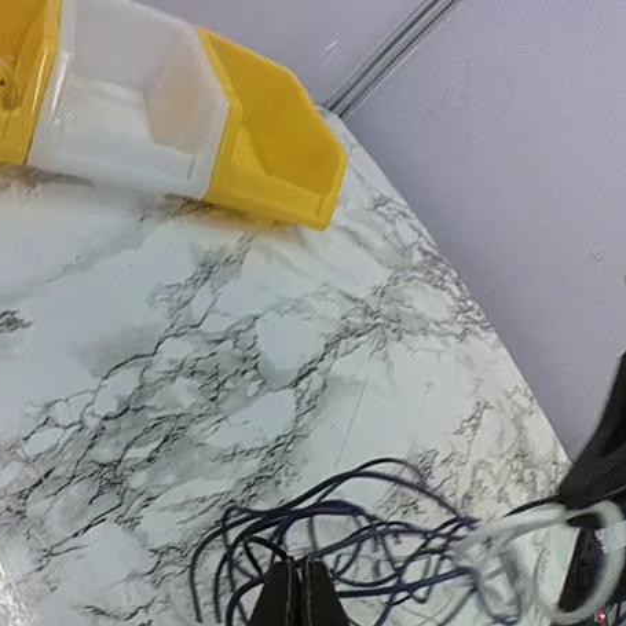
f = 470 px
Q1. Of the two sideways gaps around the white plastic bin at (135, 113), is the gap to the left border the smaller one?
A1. yes

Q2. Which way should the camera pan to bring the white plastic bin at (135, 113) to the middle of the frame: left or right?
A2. left

